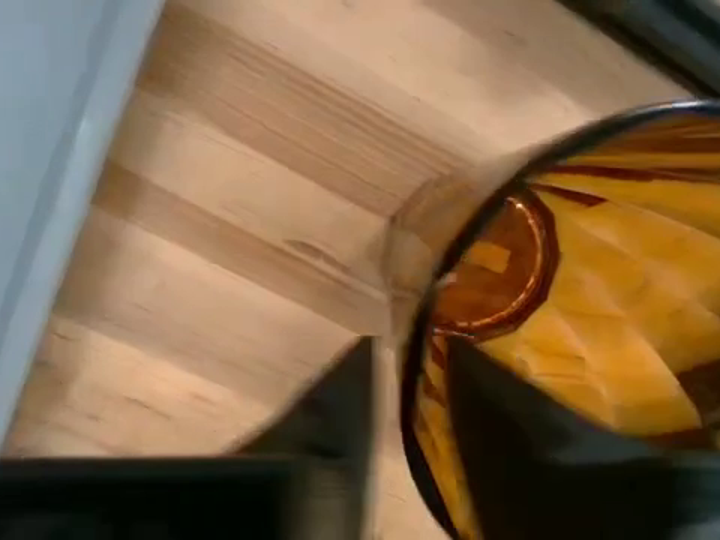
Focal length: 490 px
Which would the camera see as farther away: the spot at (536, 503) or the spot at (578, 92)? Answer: spot at (578, 92)
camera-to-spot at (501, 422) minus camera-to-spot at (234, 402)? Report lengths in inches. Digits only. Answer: -4.9
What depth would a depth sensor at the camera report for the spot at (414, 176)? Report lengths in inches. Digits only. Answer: 7.2
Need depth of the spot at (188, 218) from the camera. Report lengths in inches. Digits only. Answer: 7.0
